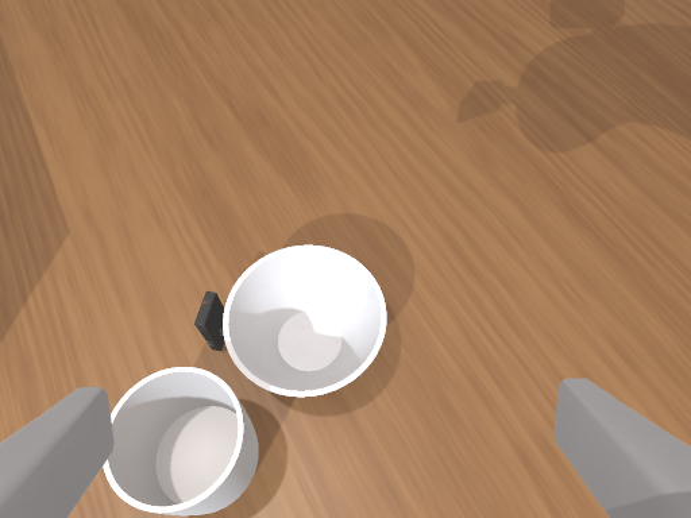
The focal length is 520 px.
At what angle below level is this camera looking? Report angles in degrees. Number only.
61
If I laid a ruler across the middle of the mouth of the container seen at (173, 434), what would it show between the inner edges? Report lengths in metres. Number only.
0.081
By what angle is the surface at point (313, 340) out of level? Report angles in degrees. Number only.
0
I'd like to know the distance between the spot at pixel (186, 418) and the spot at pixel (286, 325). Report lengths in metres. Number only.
0.108
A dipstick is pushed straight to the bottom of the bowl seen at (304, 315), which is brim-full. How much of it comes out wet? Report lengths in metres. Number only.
0.054
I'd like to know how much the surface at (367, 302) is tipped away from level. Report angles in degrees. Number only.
63
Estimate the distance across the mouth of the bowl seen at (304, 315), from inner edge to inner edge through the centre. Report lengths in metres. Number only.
0.115
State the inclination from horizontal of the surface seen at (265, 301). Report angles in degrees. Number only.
59
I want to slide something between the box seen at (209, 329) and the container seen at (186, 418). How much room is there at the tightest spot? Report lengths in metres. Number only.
0.040
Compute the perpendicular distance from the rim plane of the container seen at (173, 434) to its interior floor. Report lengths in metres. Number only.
0.081
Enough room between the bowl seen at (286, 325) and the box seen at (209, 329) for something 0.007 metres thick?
Yes
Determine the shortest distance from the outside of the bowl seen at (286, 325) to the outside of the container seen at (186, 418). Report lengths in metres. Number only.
0.014
